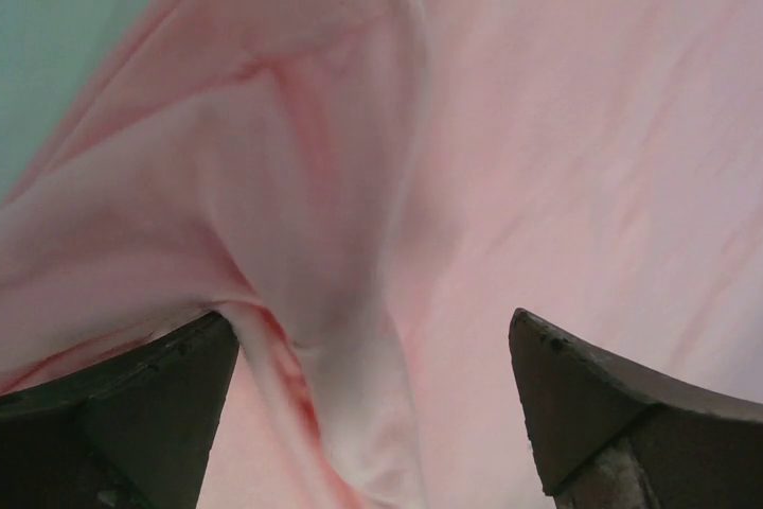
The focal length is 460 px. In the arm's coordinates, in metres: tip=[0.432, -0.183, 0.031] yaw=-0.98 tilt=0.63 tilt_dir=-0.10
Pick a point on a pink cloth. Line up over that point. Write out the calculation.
Pink cloth: at (581, 159)
Spot straight below the gripper: (347, 293)
Gap right in the picture ≈ 0.102 m
Gap up in the picture ≈ 0.041 m
Picture right, in the arm's axes = (cos(yaw), sin(yaw)) = (cos(-0.98), sin(-0.98)) = (0.557, -0.830)
Picture up, in the arm's axes = (-sin(yaw), cos(yaw)) = (0.830, 0.557)
Move = gap right × picture right + gap up × picture up = 0.102 × (0.557, -0.830) + 0.041 × (0.830, 0.557) = (0.091, -0.062) m
New position = tip + move = (0.432, -0.183) + (0.091, -0.062) = (0.523, -0.245) m
Length of the move = √(0.091² + (-0.062)²) = 0.110 m
Lined up before moving (within 0.02 m)? 0.110 ≥ 0.02, so no
